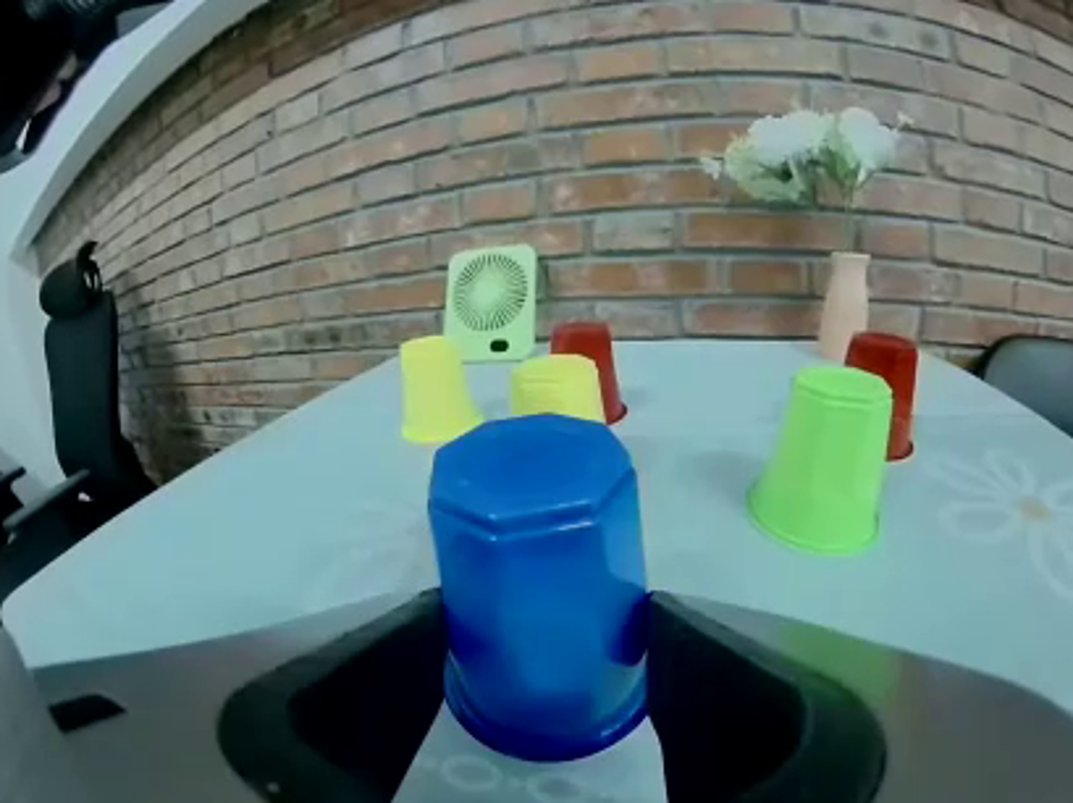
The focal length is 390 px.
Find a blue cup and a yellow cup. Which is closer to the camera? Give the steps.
Blue cup: pixel (533, 499), depth ≈ 7.6 cm
Yellow cup: pixel (557, 384), depth ≈ 20.2 cm
Comparison: 7.6 < 20.2
Answer: blue cup
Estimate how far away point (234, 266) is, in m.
0.678
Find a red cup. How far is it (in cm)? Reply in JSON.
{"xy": [575, 337], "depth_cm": 30.3}
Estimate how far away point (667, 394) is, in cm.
36.6
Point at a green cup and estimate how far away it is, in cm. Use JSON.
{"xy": [814, 497], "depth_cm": 16.1}
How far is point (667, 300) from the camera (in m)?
0.521
